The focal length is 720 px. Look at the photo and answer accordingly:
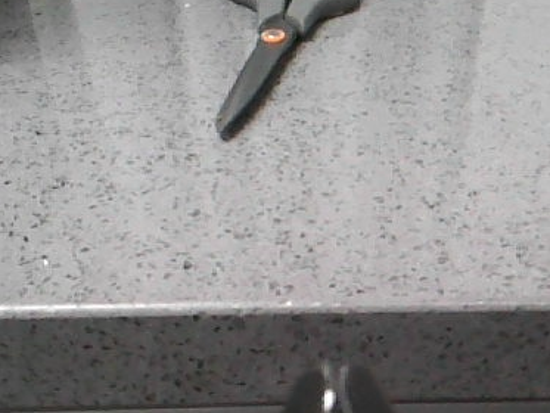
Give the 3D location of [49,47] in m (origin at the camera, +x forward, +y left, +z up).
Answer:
(0.343, 0.102, 0.072)

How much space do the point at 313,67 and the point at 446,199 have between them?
11.2cm

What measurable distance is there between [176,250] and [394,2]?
225 mm

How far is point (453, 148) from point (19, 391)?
0.16m

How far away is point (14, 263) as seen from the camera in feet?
0.71

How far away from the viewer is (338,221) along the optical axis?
22.8cm

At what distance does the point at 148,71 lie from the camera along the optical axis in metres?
0.32

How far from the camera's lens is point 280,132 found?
275mm

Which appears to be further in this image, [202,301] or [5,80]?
[5,80]

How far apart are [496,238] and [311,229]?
0.06 meters

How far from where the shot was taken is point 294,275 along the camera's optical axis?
0.21 meters

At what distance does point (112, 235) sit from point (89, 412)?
0.174 ft

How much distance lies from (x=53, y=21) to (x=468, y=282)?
0.848 feet

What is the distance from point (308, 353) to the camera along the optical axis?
0.666 feet

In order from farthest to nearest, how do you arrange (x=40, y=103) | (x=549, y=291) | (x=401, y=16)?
1. (x=401, y=16)
2. (x=40, y=103)
3. (x=549, y=291)

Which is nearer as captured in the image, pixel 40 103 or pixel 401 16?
pixel 40 103

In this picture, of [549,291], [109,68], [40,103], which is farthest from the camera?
[109,68]

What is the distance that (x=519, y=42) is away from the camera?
339 mm

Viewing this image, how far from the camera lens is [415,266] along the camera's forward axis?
0.21 m

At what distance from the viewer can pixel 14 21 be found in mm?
369

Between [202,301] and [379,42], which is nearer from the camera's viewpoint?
[202,301]

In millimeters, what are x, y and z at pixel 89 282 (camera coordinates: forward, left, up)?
(208, 52, -21)

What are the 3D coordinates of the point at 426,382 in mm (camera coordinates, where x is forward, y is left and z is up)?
(207, -44, -52)
